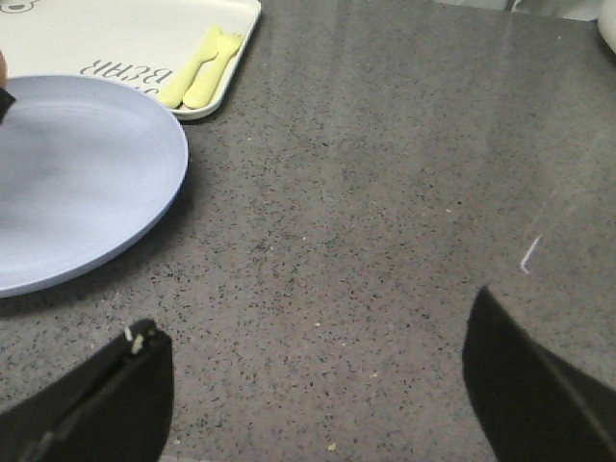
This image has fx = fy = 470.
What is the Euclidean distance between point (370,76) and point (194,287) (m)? 0.318
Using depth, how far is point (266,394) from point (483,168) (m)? 0.276
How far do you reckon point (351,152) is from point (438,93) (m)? 0.147
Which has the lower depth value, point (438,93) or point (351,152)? point (351,152)
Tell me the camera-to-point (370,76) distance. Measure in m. 0.512
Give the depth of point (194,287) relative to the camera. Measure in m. 0.308
